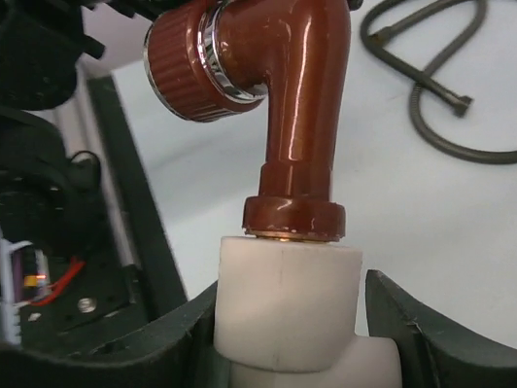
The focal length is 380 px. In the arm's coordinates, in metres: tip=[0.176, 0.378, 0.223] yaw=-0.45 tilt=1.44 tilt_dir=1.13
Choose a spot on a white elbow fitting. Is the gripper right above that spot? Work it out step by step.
White elbow fitting: pixel (288, 291)
Where the gripper would land: (305, 278)
Error right in the picture ≈ 0.001 m
Error up in the picture ≈ -0.030 m
Picture right, in the arm's axes = (cos(yaw), sin(yaw)) = (cos(-0.45), sin(-0.45)) = (0.900, -0.435)
Picture up, in the arm's axes = (-sin(yaw), cos(yaw)) = (0.435, 0.900)
Move = error right * picture right + error up * picture up = 0.001 * (0.900, -0.435) + (-0.030) * (0.435, 0.900) = (-0.012, -0.027) m
Goal = tip + move = (0.176, 0.378) + (-0.012, -0.027) = (0.164, 0.351) m
Length of the move = sqrt((-0.012)^2 + (-0.027)^2) = 0.030 m
Lined up (within 0.02 m)? 0.030 >= 0.02, so no
